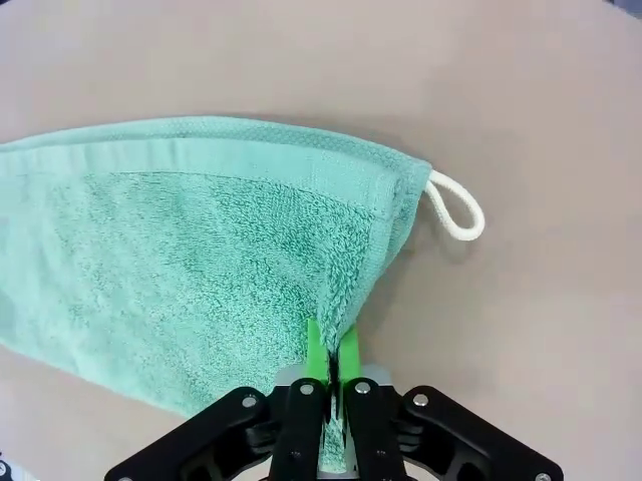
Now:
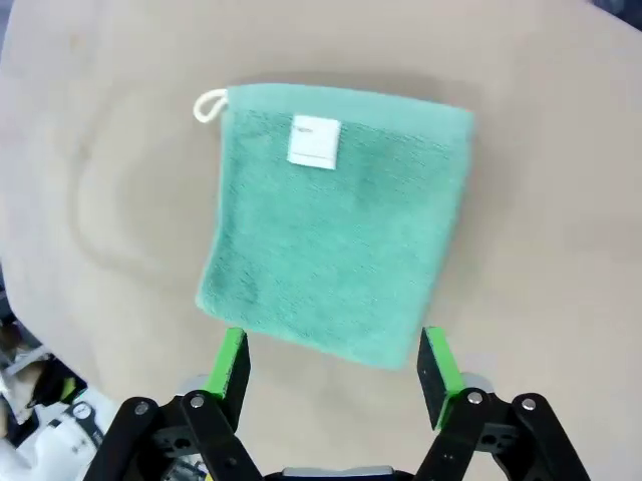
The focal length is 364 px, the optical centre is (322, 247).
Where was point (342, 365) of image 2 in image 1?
[102, 401]
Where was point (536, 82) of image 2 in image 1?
[157, 62]
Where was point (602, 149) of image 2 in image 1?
[251, 106]
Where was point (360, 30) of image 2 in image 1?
[29, 80]
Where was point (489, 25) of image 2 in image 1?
[112, 25]
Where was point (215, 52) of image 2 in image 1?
out of view
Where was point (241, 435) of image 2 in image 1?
[84, 474]
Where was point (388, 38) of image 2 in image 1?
[44, 79]
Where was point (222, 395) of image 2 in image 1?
on the gripper
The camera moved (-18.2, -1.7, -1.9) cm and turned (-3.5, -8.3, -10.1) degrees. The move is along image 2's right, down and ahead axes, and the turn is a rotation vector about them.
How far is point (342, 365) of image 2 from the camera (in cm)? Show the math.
Match in image 1: (102, 401)
Lens distortion: too large to triangulate
Depth by eye ~ 29.5 cm
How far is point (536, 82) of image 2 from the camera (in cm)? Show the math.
Match in image 1: (157, 62)
Lens distortion: too large to triangulate
Depth by eye ~ 18.7 cm
